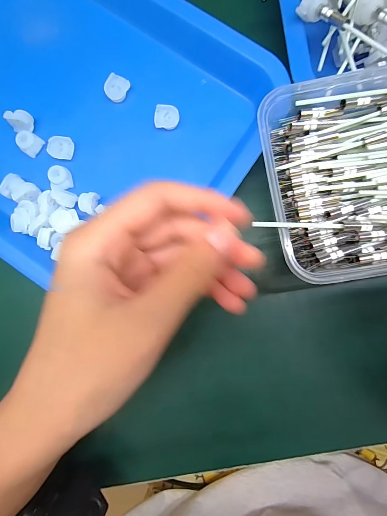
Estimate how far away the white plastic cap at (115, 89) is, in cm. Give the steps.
Opposite edges: (121, 76), (110, 100)
True span ≈ 2.1 cm
Span in the image = √((121 - 110)² + (100 - 76)²) = 26 px
Focal length ≈ 290 px
Depth = focal length · true span / span in the image = 290 · 2.1 / 26 = 23.4 cm
